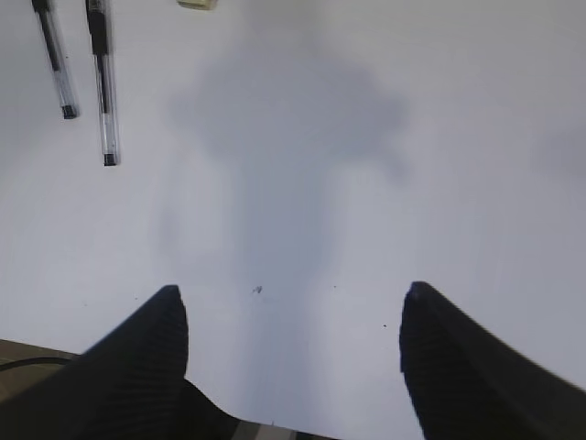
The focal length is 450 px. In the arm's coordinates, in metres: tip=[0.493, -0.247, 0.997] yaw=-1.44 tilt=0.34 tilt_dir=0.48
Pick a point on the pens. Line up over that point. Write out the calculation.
Pens: pixel (54, 55)
Going straight down, the gripper lands at: (319, 206)
Offset right in the picture ≈ -0.200 m
Offset up in the picture ≈ 0.111 m
Picture right, in the arm's axes = (cos(yaw), sin(yaw)) = (cos(-1.44), sin(-1.44)) = (0.130, -0.991)
Picture up, in the arm's axes = (-sin(yaw), cos(yaw)) = (0.991, 0.130)
Move = offset right × picture right + offset up × picture up = -0.200 × (0.130, -0.991) + 0.111 × (0.991, 0.130) = (0.084, 0.213) m
New position = tip + move = (0.493, -0.247) + (0.084, 0.213) = (0.577, -0.034) m
Length of the move = √(0.084² + 0.213²) = 0.229 m
Lined up already (within 0.02 m)? 0.229 ≥ 0.02, so no
